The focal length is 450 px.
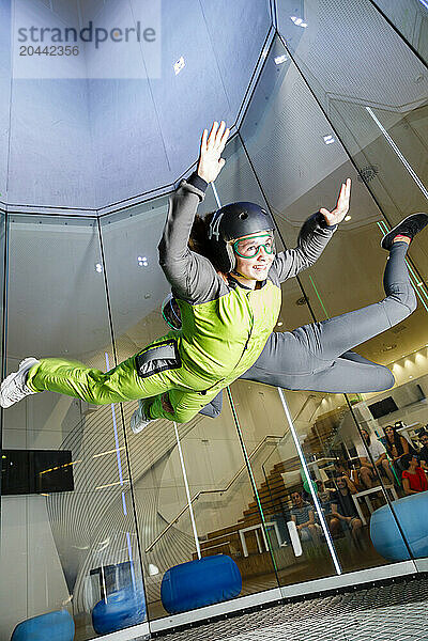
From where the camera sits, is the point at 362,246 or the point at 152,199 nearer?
the point at 362,246

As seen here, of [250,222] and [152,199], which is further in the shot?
[152,199]

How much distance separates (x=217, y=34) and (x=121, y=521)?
193 inches

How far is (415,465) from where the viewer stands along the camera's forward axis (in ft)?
9.89

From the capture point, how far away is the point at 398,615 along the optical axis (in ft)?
5.95

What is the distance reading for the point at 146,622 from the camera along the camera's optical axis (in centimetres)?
369

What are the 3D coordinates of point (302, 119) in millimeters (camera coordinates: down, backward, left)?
(-1812, -4016, -793)

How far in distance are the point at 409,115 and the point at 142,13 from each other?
393 centimetres

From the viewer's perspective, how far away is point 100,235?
17.1ft

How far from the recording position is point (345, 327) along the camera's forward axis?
191 cm

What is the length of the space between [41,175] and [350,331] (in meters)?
4.37

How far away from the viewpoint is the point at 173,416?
2266 mm

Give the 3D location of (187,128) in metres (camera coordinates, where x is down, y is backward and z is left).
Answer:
(-2.13, -4.96, 0.29)

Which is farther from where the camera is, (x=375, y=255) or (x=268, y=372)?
(x=375, y=255)

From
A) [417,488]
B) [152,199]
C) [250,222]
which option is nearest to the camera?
[250,222]

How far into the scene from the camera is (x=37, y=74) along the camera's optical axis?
17.0ft

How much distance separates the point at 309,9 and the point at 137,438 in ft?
13.3

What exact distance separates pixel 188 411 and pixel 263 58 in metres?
3.73

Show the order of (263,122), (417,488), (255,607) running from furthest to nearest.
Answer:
(263,122) → (255,607) → (417,488)

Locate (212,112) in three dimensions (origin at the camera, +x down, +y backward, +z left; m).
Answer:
(-2.23, -4.79, 0.02)

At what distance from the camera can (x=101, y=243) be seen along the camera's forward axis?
17.0 feet

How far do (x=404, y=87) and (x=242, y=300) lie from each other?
1939 millimetres

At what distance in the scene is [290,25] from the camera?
396cm
